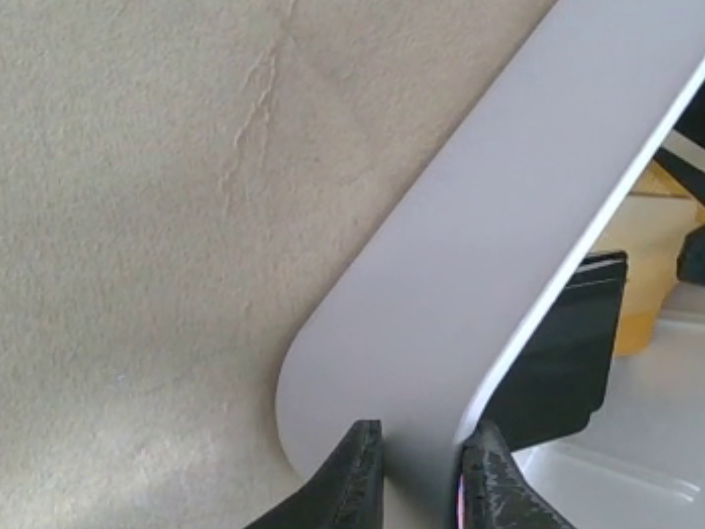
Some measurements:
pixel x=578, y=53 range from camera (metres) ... 0.196
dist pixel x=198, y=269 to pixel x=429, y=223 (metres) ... 0.054
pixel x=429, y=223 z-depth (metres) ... 0.189
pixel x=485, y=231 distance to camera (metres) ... 0.168
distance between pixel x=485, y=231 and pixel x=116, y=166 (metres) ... 0.080
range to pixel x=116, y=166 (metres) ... 0.177
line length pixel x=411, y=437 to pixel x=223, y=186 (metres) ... 0.078
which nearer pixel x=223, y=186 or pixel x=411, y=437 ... pixel x=411, y=437
